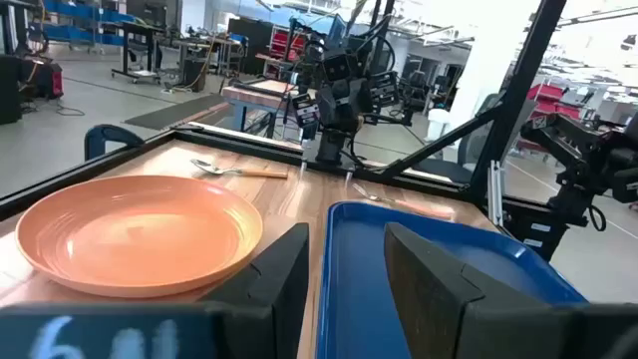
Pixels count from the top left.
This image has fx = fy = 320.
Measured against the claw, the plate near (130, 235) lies left.
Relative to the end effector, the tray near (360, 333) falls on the right.
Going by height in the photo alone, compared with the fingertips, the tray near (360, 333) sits lower.
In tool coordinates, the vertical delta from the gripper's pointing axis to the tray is 19.8 cm down.
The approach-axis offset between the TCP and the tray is 15.6 cm.
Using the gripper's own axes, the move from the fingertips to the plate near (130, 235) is 24.3 cm left, 13.8 cm down and 24.7 cm forward.
